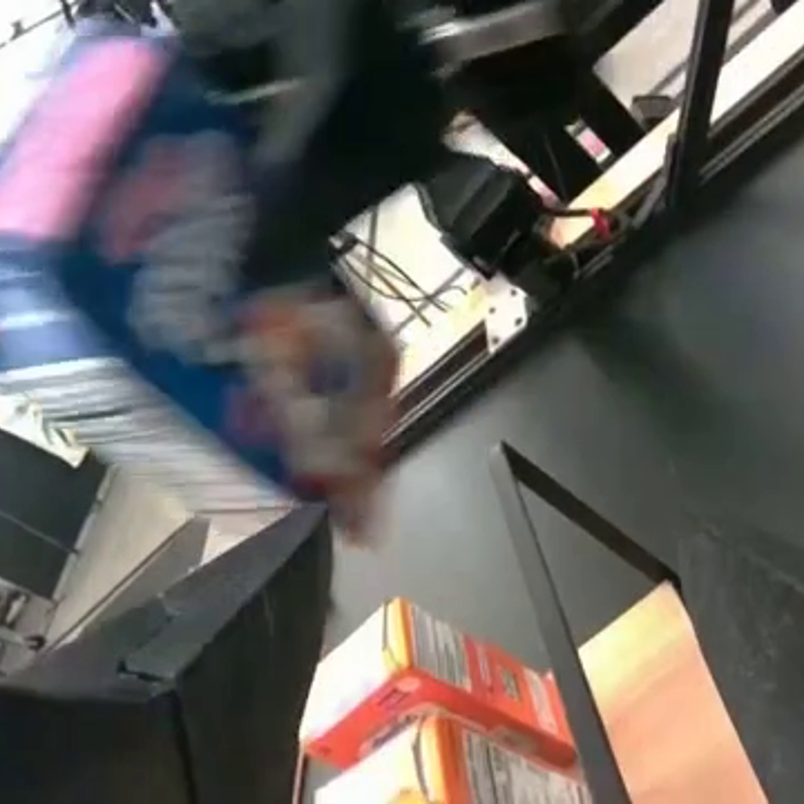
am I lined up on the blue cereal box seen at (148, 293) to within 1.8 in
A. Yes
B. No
B
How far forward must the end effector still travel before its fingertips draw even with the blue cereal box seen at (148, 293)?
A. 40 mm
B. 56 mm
B
